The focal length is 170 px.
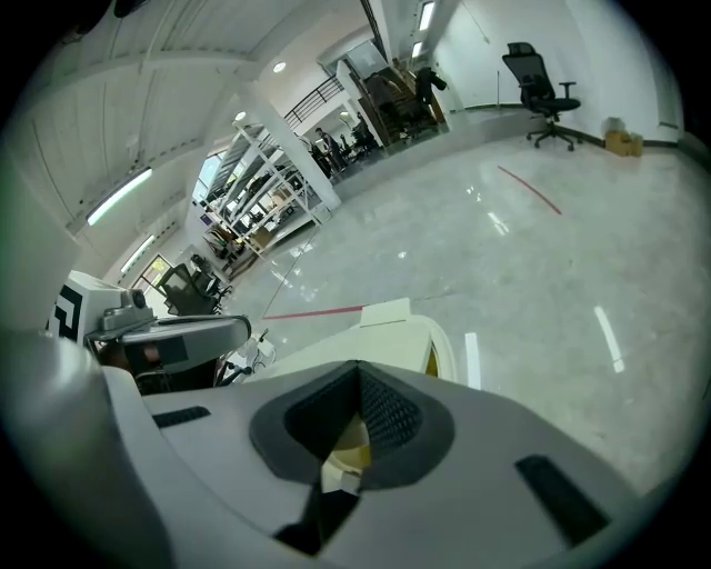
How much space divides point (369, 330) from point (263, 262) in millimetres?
3486

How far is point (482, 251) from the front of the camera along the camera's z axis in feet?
2.294

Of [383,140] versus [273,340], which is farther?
[383,140]

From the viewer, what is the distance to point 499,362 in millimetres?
417

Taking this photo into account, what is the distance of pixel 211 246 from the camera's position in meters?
4.642

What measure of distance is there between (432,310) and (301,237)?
250.1 centimetres

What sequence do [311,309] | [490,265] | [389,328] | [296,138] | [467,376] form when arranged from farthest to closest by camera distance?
1. [296,138]
2. [311,309]
3. [490,265]
4. [467,376]
5. [389,328]

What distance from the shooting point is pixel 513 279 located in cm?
53.7

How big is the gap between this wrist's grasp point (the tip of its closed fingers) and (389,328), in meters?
0.184

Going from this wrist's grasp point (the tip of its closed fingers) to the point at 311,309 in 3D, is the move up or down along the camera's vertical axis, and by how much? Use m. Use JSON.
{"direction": "down", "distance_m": 0.135}

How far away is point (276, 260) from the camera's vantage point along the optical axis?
2.656 meters

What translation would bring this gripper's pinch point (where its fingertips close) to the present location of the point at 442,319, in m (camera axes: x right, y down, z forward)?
(0.348, 0.093, 0.519)

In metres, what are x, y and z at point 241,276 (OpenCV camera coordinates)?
(-2.975, -0.174, 3.840)

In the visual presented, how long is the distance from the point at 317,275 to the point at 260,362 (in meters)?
0.841

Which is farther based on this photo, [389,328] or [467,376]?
[467,376]

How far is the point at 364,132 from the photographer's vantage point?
12.438 ft

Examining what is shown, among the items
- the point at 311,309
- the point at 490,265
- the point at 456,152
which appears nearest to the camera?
the point at 490,265

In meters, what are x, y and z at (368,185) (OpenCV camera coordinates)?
(0.172, -1.551, 2.449)

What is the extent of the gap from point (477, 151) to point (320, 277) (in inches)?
90.16

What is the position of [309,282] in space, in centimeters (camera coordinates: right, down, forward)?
(-42.0, -0.1, 144.5)

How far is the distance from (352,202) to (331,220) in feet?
1.393

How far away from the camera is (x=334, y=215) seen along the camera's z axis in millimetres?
2447

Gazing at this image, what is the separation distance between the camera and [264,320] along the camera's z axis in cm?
146.4

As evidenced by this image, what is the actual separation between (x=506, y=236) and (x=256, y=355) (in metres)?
1.827

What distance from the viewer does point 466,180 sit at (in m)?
1.173

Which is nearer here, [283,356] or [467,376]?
[467,376]

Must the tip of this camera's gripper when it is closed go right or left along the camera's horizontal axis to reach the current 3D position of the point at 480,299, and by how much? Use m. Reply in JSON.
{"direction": "right", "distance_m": 0.495}
